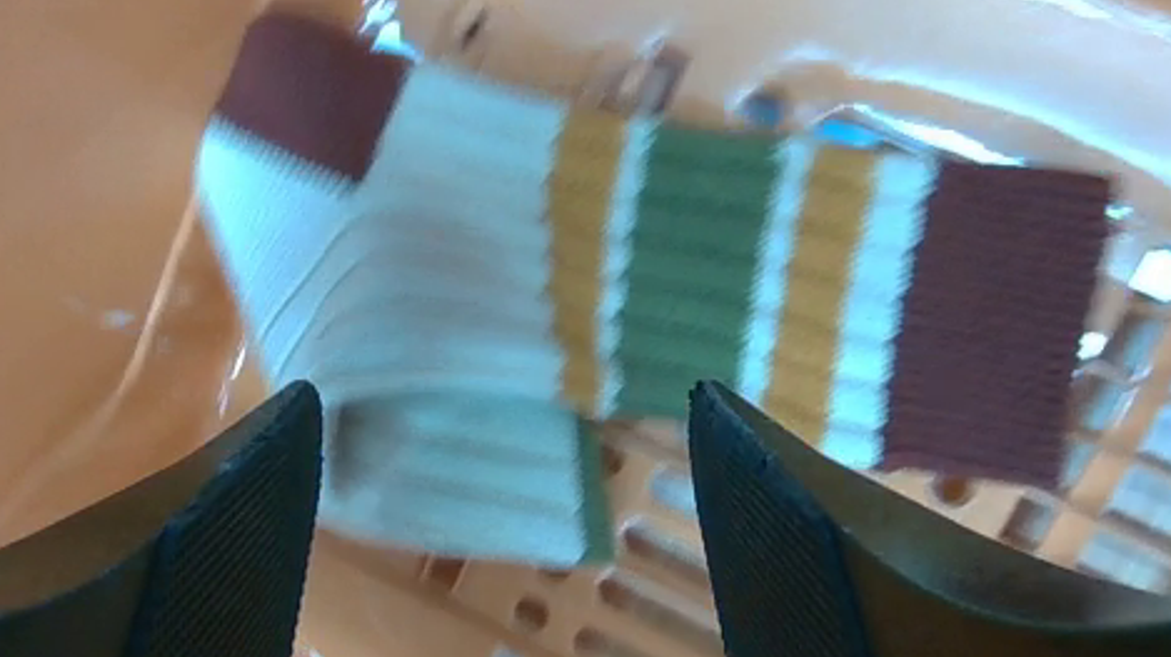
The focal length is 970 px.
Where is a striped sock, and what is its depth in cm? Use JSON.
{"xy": [493, 266], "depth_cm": 22.0}
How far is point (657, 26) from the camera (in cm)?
23.2
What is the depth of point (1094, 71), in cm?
21.4
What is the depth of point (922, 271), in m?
0.215
